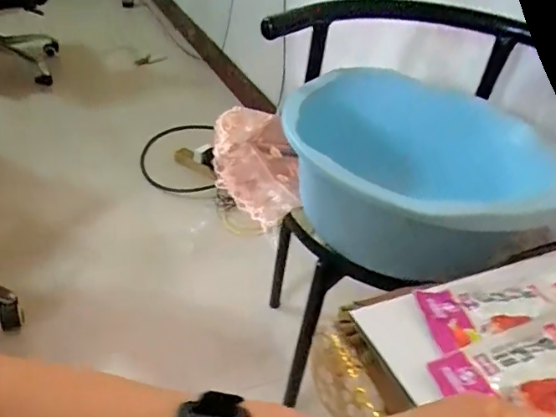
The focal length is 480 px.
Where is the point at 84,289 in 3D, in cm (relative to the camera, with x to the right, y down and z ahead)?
(-43.6, 18.2, 105.9)

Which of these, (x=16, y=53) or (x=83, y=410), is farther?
(x=16, y=53)

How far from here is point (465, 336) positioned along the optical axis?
40.6cm

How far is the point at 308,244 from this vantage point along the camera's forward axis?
757 millimetres

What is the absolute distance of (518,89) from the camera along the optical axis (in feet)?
2.949

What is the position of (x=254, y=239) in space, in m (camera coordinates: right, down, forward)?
(-0.060, 0.079, 1.223)

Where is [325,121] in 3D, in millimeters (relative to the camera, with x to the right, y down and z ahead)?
(73, -135, 761)

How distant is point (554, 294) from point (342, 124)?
0.412m

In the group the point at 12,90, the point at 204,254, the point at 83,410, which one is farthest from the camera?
the point at 12,90

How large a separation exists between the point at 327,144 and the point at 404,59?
39.6 centimetres

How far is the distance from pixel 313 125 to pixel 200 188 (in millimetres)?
584

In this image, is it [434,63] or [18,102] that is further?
[18,102]

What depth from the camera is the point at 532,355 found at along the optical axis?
39.0 cm

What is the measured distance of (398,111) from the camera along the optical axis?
78.3 cm

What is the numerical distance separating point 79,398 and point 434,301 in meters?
0.311

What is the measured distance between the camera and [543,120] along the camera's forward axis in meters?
0.896

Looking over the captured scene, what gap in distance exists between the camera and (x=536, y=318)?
0.419 m

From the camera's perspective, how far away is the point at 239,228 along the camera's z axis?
1.264 meters

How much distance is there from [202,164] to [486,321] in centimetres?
101.4

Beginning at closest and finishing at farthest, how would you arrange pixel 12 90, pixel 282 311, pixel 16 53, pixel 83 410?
1. pixel 83 410
2. pixel 282 311
3. pixel 12 90
4. pixel 16 53

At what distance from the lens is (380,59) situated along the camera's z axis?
3.466 ft

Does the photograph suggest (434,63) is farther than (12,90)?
No

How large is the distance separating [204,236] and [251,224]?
0.126 metres
